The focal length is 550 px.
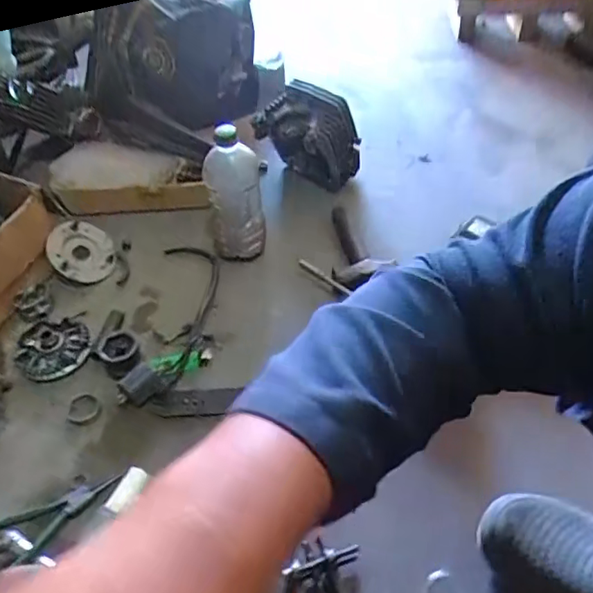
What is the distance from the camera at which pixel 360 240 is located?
3.720 ft

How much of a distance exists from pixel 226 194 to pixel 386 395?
23.75 inches

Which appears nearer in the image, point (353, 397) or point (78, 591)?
point (78, 591)

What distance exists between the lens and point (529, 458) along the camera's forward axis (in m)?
0.614

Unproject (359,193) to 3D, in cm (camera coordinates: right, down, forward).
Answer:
(12.3, -20.0, 106.9)

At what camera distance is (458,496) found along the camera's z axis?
62.6cm

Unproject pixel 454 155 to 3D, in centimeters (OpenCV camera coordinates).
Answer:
(29.7, -26.5, 103.4)

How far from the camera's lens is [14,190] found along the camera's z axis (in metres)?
0.842

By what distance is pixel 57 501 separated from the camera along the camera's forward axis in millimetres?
625

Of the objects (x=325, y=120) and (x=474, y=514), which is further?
(x=325, y=120)

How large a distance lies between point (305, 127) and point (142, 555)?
88.8 cm

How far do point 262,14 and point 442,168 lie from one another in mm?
478

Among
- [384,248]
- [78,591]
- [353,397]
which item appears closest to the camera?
[78,591]

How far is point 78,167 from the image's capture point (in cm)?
114.6

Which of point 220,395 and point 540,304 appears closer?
point 540,304

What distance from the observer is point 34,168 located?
42.51 inches

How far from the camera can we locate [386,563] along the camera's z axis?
1.872 ft

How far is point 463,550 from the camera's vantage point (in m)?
0.585

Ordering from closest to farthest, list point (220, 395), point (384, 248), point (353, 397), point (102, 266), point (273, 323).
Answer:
point (353, 397) < point (220, 395) < point (273, 323) < point (102, 266) < point (384, 248)

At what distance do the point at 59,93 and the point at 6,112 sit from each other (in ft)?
0.349

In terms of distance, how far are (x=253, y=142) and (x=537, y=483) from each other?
29.35 inches

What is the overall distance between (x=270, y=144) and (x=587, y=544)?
794mm

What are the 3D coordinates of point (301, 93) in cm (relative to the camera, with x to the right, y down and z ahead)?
(0.8, -34.4, 93.2)
